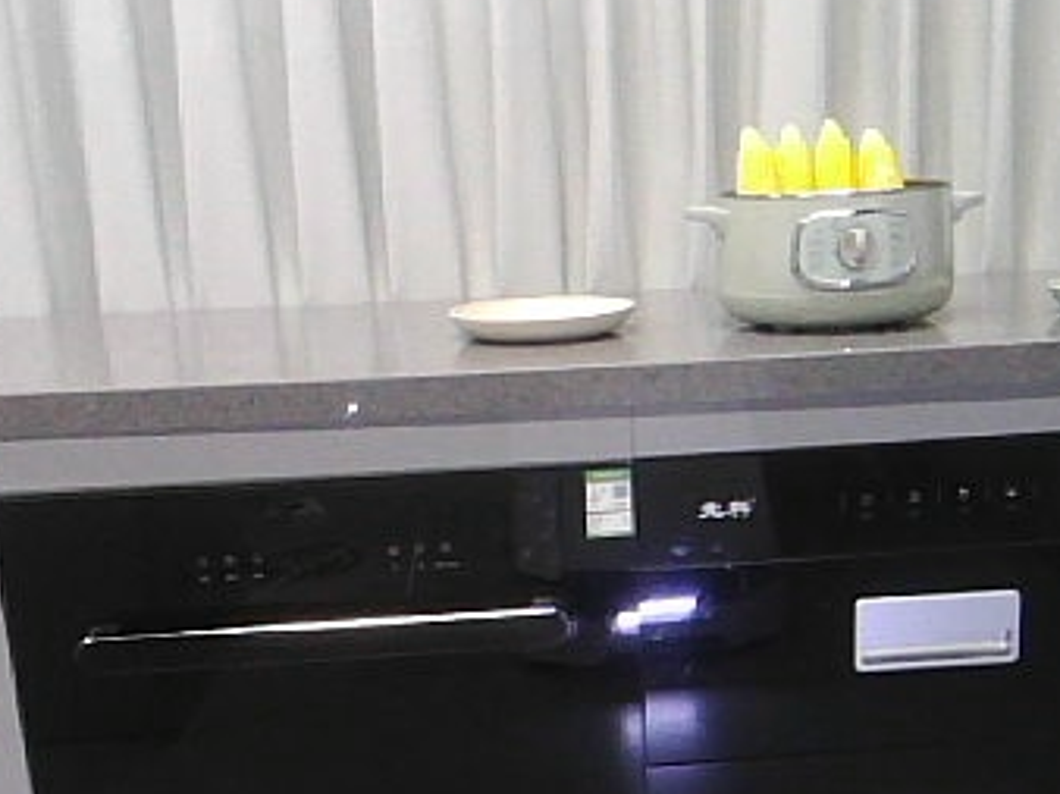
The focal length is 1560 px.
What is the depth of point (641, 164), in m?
1.992
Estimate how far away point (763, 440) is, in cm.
145.5
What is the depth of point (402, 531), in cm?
145.4
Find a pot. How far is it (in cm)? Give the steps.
Location: (804, 258)
Endpoints: (834, 193), (845, 327)
Size in the image = sqrt((845 - 834)**2 + (327 - 193)**2) = 134 px
Actual size ~ 12.7 cm
Distance from the camera = focal length * actual size / size in the image = 1560 * 12.7 / 134 = 147.9 cm
